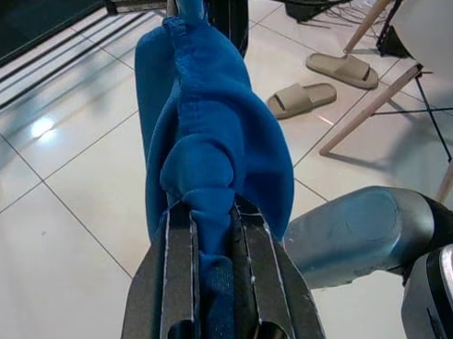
Input: If you stood in front of the camera looking at it, would the slipper be on your right?
Output: no
Input: If the camera panned left, would the slipper's distance from the centre of the view grow?
Output: yes
